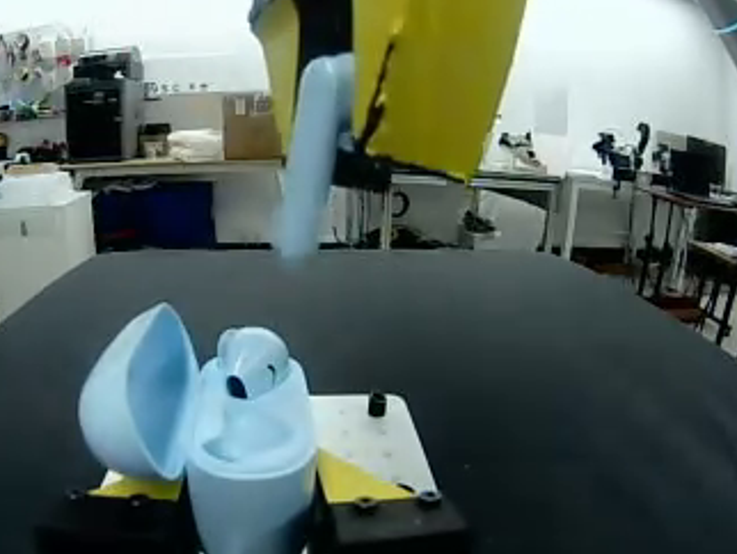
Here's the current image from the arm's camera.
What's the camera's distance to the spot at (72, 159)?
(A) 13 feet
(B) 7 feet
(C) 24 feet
(B)
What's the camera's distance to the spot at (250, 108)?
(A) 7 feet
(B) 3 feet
(A)
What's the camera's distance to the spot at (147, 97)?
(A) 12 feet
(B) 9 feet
(B)
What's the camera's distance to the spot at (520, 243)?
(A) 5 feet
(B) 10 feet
(B)
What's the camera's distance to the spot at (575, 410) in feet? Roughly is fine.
1 foot
